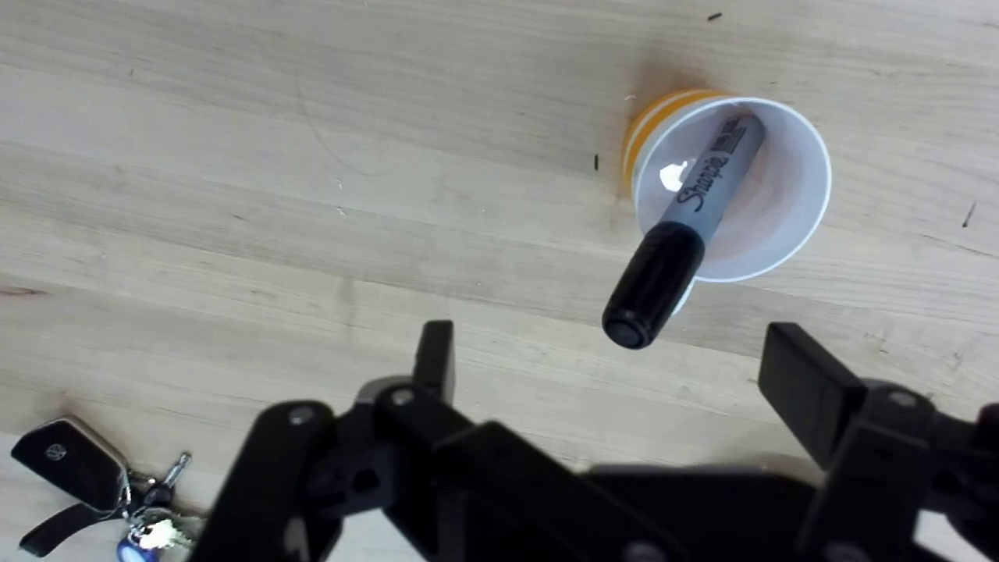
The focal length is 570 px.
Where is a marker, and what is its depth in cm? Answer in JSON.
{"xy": [664, 264], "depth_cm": 20.3}
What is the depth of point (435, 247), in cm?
32.6
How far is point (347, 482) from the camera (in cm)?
11.2
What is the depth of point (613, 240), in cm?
31.7
